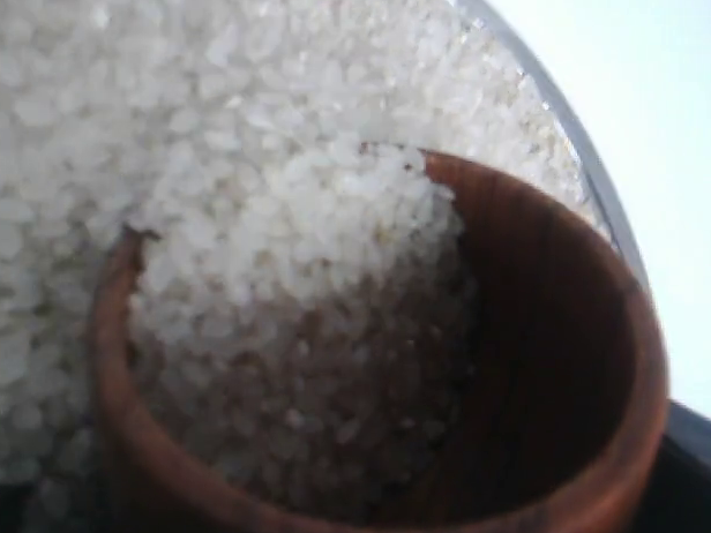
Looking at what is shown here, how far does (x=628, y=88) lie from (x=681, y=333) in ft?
0.308

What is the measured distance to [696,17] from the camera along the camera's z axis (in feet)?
0.791

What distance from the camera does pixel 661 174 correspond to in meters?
0.218

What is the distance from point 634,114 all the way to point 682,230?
48mm

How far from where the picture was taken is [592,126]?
0.204 m

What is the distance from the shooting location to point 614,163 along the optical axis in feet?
0.679

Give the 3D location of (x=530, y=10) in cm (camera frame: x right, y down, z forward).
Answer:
(6.0, -8.8, 19.5)

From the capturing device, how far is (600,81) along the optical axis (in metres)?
0.208

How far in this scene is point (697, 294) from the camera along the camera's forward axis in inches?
8.75

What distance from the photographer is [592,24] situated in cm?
20.8

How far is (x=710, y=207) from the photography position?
230 millimetres

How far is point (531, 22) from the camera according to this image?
195mm

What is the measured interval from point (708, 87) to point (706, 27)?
0.095 feet

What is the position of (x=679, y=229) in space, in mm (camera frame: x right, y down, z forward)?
(124, -14, 220)

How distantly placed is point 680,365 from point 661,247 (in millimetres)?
44

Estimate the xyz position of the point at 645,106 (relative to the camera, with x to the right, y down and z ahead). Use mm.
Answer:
(111, -61, 217)
